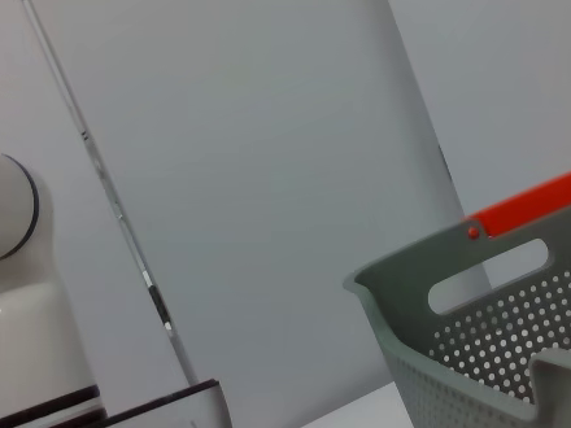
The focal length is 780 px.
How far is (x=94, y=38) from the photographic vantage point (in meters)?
0.796

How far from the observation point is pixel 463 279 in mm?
932

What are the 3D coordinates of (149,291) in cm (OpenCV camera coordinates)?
(-14.3, 8.1, 82.6)

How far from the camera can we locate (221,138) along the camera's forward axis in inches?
32.95

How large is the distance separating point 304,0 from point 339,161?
7.03 inches

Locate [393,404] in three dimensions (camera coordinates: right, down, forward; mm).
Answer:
(112, 196, 814)

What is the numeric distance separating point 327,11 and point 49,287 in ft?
1.628

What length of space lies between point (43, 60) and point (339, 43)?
0.313 meters

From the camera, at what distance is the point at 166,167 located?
32.43 inches

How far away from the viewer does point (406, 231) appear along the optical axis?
90.1cm

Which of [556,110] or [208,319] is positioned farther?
[208,319]

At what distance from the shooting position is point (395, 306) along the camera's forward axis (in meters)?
0.613

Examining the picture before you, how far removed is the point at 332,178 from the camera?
0.872 metres

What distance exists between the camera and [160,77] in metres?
0.816

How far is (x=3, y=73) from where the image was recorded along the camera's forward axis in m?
0.775

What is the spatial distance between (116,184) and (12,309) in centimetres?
35.4

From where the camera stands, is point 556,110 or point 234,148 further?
point 234,148

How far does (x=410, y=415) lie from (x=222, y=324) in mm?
326

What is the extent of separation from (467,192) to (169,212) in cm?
33.6

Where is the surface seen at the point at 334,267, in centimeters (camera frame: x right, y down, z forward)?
(5.4, 6.0, 87.6)
